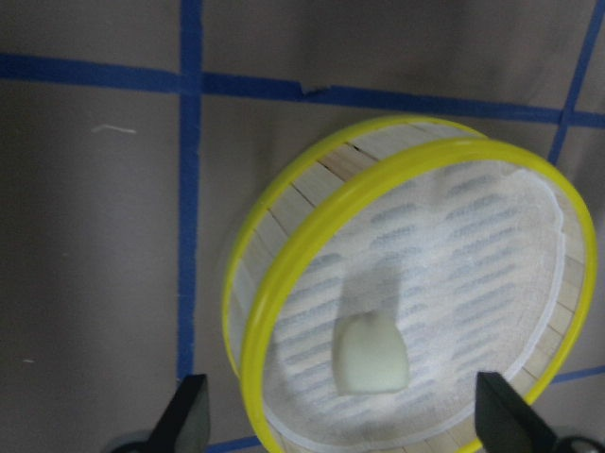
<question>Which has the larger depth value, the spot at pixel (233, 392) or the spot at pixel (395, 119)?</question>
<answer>spot at pixel (233, 392)</answer>
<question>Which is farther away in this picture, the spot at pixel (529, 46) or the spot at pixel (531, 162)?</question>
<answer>spot at pixel (529, 46)</answer>
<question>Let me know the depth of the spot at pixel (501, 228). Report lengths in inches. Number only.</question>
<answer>10.7</answer>
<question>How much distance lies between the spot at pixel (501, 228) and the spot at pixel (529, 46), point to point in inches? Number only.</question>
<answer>4.3</answer>
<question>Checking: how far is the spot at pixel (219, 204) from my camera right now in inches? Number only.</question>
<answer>9.2</answer>
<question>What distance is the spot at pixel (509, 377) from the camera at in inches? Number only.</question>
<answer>12.1</answer>
